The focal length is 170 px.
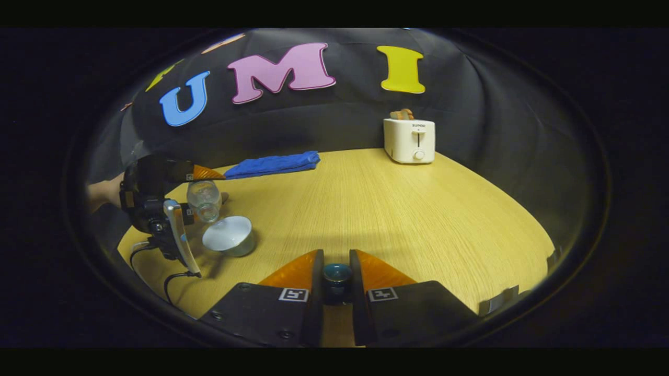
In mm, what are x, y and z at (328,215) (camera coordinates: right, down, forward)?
(-12, 45, 286)

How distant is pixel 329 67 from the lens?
425mm

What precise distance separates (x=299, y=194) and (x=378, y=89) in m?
0.508

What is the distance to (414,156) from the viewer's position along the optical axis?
0.435m

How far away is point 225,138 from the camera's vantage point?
0.554 metres

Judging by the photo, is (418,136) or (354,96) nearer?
(418,136)

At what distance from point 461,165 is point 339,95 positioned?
19.52 inches

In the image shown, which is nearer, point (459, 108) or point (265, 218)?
point (265, 218)

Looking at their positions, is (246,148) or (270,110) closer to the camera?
(270,110)

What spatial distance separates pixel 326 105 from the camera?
1.724 feet

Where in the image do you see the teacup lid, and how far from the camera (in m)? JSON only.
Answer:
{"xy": [336, 277], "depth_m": 0.101}

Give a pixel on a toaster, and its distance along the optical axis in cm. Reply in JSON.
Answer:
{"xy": [408, 140], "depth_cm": 41.2}

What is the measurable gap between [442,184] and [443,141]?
43.7 centimetres

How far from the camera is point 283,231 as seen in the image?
25.5cm

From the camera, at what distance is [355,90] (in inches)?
19.28

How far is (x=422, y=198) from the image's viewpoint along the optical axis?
0.963 ft

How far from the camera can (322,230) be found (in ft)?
0.821

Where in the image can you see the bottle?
(204, 199)

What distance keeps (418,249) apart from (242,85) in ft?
2.397

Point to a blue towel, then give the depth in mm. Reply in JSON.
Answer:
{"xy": [272, 163], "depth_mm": 555}

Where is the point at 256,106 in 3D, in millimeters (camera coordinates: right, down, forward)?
(-292, -359, 491)
